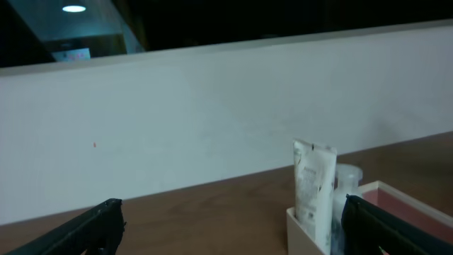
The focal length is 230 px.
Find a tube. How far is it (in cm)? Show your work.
Position in the image: (315, 156)
Endpoints: (296, 195), (333, 198)
Span in the image = √((333 − 296)² + (198 − 195)²) = 37 px
Actual span ≈ 5.0 cm
Depth = focal length × actual span / span in the image = 230 × 5.0 / 37 = 31.1 cm
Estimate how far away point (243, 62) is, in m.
0.596
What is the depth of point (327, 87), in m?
0.663
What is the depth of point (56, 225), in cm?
54.5
